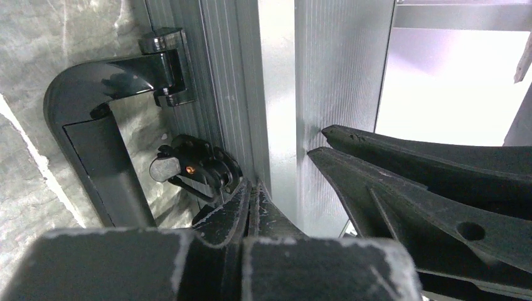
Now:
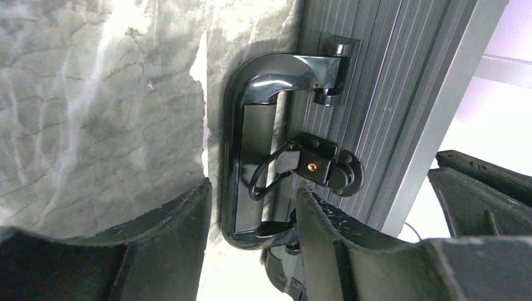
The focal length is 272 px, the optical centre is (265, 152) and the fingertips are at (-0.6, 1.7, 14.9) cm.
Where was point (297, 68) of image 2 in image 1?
[107, 75]
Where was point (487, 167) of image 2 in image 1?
[366, 138]
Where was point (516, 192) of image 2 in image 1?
[397, 159]
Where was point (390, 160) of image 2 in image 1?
[252, 150]
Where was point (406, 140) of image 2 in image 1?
[256, 127]
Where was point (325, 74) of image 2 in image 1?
[153, 74]
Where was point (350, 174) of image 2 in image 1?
[225, 172]
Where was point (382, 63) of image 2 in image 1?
[207, 50]
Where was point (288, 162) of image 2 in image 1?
[169, 169]
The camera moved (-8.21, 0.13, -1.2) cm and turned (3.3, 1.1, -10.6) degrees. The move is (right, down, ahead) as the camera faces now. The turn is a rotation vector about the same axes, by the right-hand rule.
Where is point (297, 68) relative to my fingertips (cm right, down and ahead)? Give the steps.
In image 1: (107, 75)
Lens distortion: small
Without the rotation = (107, 75) rotated by (-3.3, -1.1, 10.6) degrees = (118, 63)
Disparity in x = 118 - 297 = -179 px
Pixels from centre = 118 - 265 = -147 px
Depth = (focal length * move right - pixels from centre * move ahead) / disparity = (272 * (-8.21) - (-147) * (-1.2)) / (-179) = (-2233.12 - 176.4) / (-179) = -2409.52 / (-179) = 13.5 cm
Right of the camera = (x - centre x) * depth / focal length = (297 - 265) * 13.5 / 272 = 1.6 cm
Down from the camera = (y - centre y) * depth / focal length = (68 - 152) * 13.5 / 272 = -4.2 cm
Offset = (right, down, depth) - fingertips = (1.6, -4.2, 13.5) - (-0.6, 1.7, 14.9) = (2.2, -5.9, -1.4) cm
Between the fingers? no
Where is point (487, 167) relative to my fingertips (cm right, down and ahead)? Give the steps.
In image 1: (366, 138)
Lens distortion: small
Without the rotation = (366, 138) rotated by (-3.3, -1.1, 10.6) degrees = (360, 172)
Disparity in x = 360 - 487 = -127 px
Pixels from centre = 360 - 265 = 95 px
Depth = (focal length * move right - pixels from centre * move ahead) / disparity = (272 * (-8.21) - 95 * (-1.2)) / (-127) = (-2233.12 - (-114)) / (-127) = -2119.12 / (-127) = 16.7 cm
Right of the camera: about 13.9 cm
Down from the camera: about 1.0 cm
Offset = (right, down, depth) - fingertips = (13.9, 1.0, 16.7) - (-0.6, 1.7, 14.9) = (14.5, -0.7, 1.8) cm
Between the fingers? no
